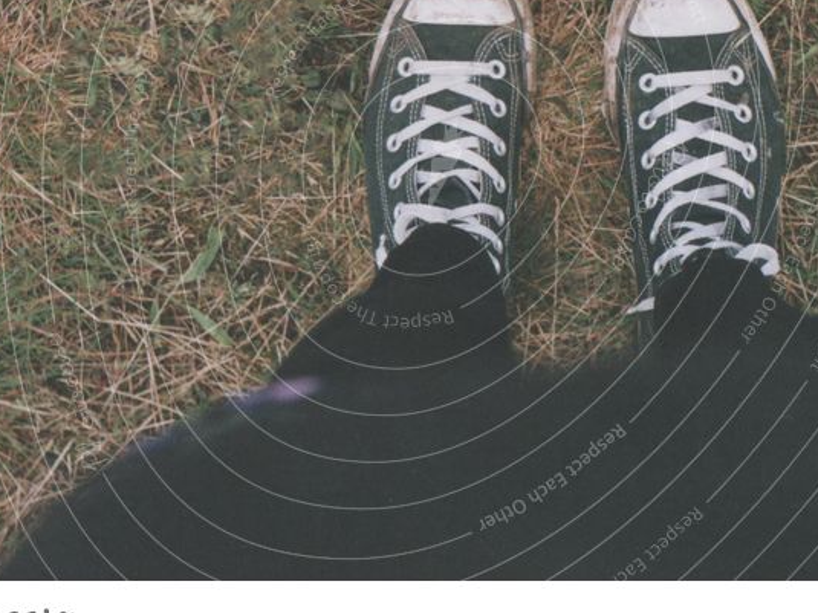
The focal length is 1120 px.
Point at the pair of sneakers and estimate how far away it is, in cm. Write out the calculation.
Location: (649, 107)
Opposite edges: (370, 83), (780, 132)
Span in the image = sqrt((780 - 370)^2 + (132 - 83)^2) = 413 px
Real span: about 26.5 cm
Depth = focal length * real span / span in the image = 1120 * 26.5 / 413 = 71.9 cm
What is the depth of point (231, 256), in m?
0.721
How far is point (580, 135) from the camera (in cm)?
72.4
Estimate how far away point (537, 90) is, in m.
0.725
